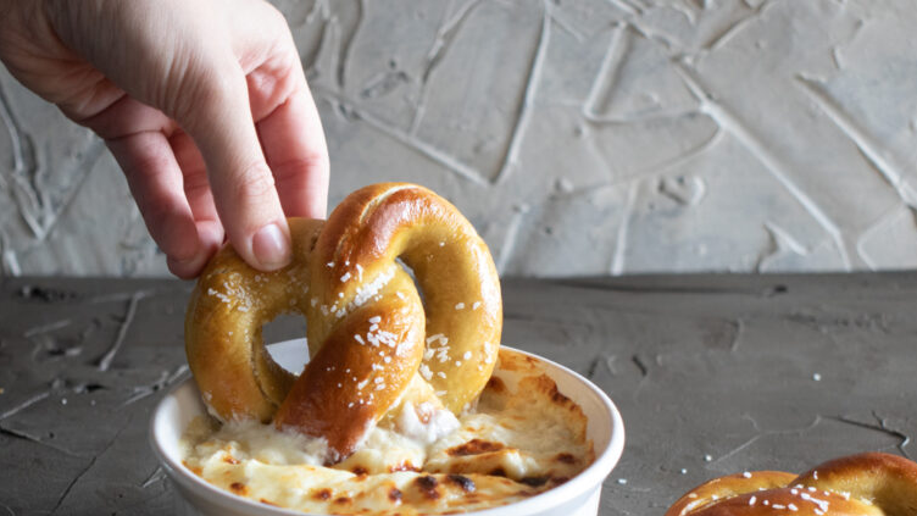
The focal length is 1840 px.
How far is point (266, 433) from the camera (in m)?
0.605
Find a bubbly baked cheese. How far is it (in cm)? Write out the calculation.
Location: (409, 454)
Opposite edges: (184, 465), (585, 434)
Apparent size = √((585 - 184)² + (465 - 434)²) = 402 px
Real size ≈ 13.0 cm
Depth = focal length × real size / apparent size = 1840 × 13.0 / 402 = 59.5 cm
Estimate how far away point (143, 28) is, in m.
0.591
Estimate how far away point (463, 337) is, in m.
0.622
